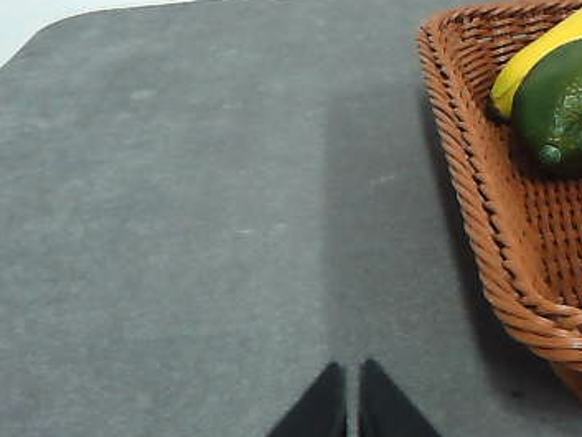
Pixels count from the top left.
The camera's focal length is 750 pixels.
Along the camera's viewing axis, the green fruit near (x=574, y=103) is 32.8 cm out.
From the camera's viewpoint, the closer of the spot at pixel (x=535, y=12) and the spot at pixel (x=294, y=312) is the spot at pixel (x=294, y=312).
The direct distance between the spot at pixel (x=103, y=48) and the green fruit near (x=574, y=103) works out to 43.0 cm.
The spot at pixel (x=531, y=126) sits 33.6 cm from the camera.
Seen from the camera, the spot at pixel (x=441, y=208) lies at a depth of 37.1 cm.
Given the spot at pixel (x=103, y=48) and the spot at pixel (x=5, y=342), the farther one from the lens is the spot at pixel (x=103, y=48).
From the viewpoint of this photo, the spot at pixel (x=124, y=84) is 56.2 cm away.
